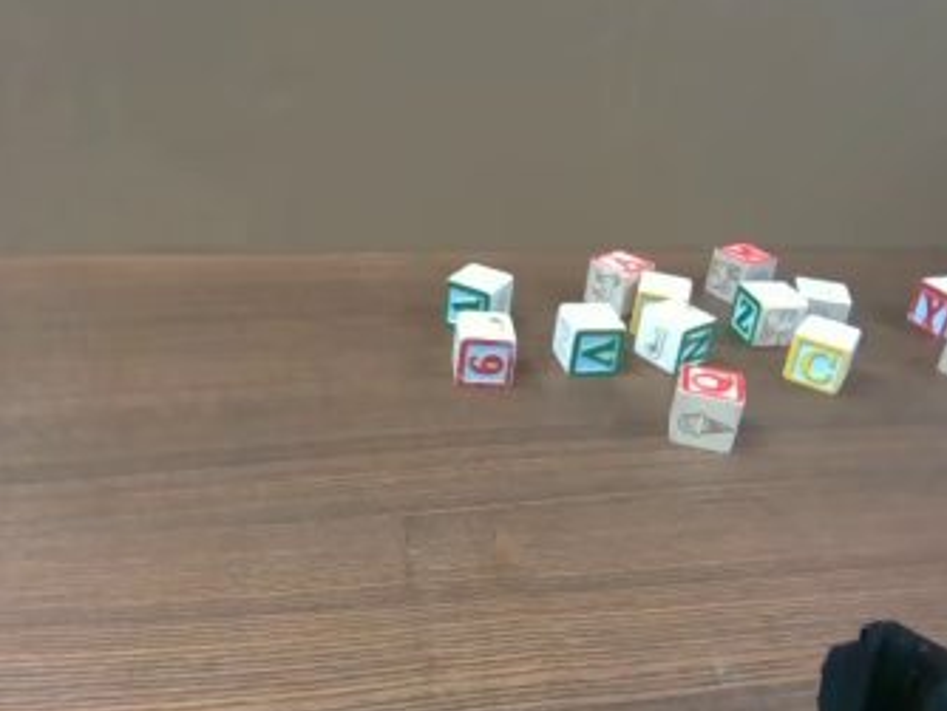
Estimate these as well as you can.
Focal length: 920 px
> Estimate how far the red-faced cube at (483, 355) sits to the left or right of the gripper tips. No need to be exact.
Right 0.04 metres
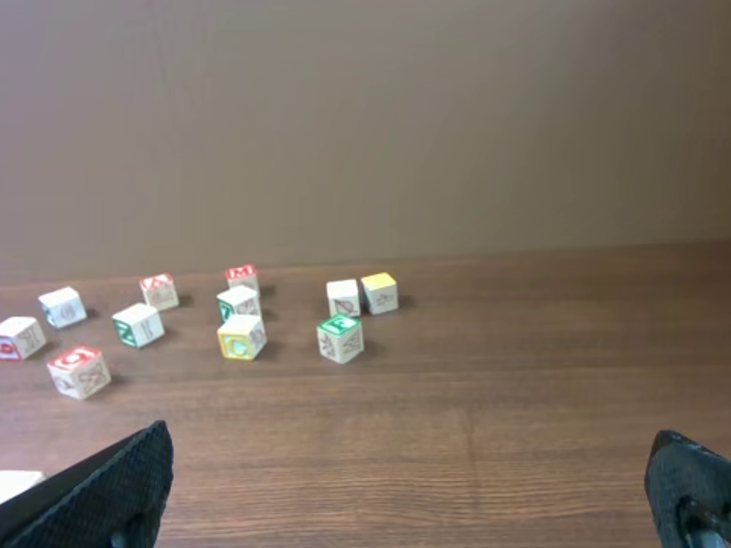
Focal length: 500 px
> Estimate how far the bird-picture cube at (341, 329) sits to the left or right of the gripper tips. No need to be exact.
Left 0.06 metres
